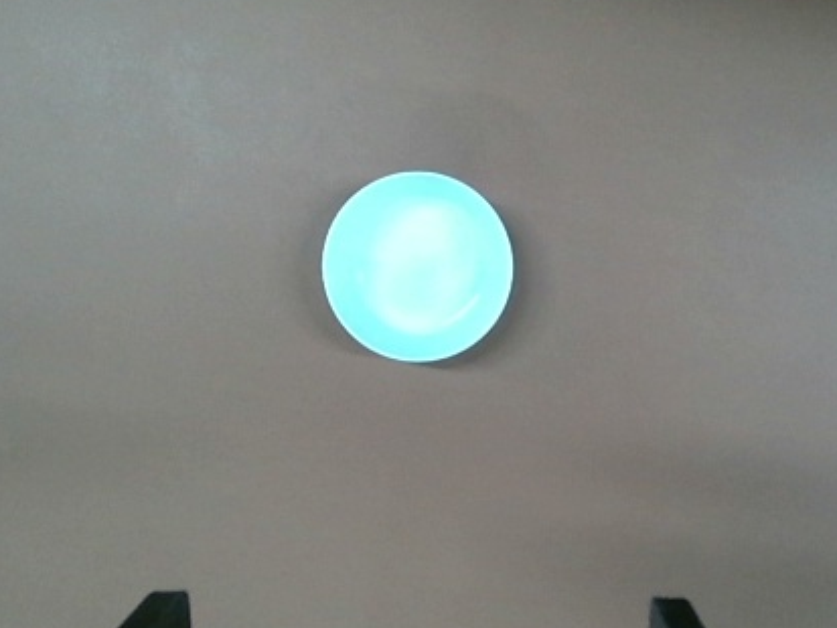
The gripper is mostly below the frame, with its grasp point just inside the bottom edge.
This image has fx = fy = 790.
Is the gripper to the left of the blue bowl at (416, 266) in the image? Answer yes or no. no
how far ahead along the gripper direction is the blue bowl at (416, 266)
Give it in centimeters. about 37.4 centimeters
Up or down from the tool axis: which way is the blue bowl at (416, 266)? up
